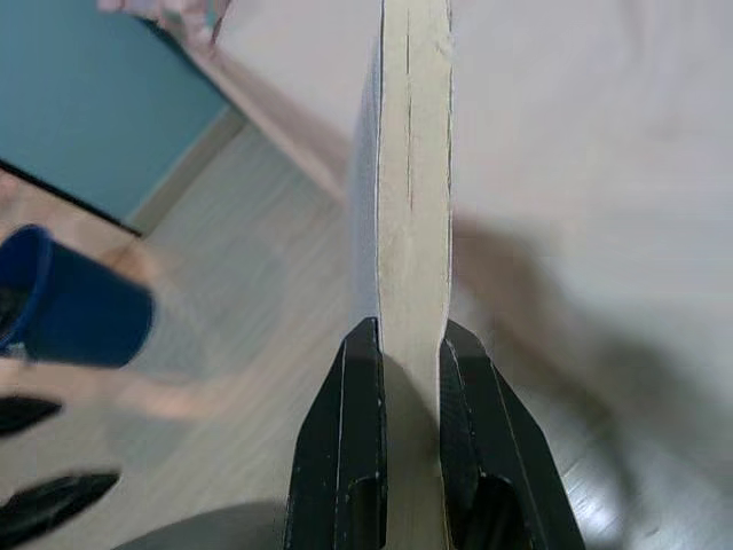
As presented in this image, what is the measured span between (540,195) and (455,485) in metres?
0.31

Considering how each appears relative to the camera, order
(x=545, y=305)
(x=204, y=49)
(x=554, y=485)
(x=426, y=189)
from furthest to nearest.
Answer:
(x=204, y=49), (x=545, y=305), (x=426, y=189), (x=554, y=485)

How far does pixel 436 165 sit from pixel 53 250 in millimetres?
1122

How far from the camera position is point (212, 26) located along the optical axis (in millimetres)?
772

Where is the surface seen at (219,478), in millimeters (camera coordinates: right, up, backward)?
(-273, -389, -861)

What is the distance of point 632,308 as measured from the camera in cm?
28.1

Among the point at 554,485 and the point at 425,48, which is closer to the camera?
the point at 554,485

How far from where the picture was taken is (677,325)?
0.27 metres

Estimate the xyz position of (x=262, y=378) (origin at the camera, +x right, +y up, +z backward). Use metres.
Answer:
(-0.209, -0.221, -0.938)

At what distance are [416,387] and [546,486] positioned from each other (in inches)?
1.09

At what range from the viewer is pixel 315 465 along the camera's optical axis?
6.6 cm

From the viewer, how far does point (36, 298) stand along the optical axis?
37.19 inches

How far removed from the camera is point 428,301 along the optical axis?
89 millimetres

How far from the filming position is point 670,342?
0.866 feet

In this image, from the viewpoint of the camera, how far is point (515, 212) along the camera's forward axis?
350mm

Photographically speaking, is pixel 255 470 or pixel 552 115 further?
pixel 255 470
